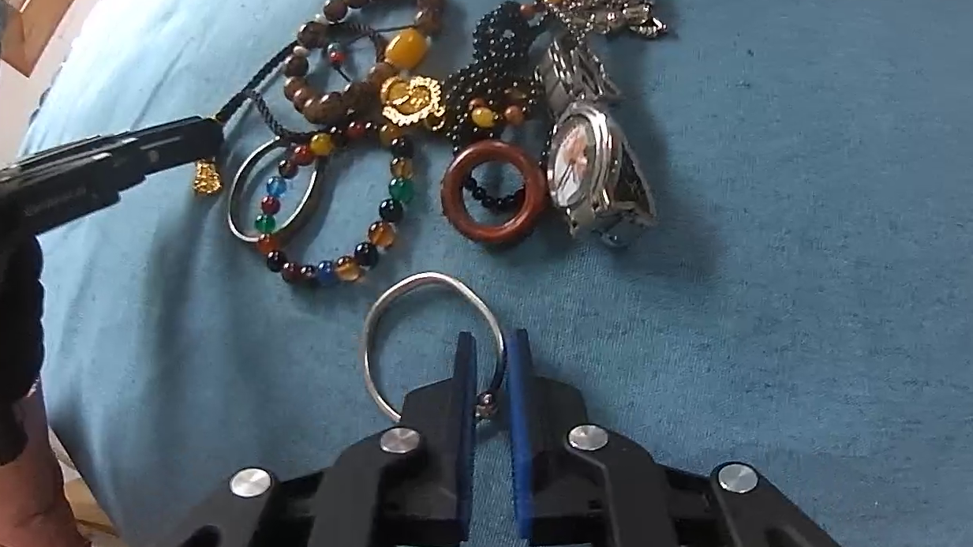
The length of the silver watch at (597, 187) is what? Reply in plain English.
It comes to about 3.9 cm.
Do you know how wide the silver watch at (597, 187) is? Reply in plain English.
I'd say 2.4 cm.
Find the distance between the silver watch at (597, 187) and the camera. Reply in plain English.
The depth is 11.3 cm.
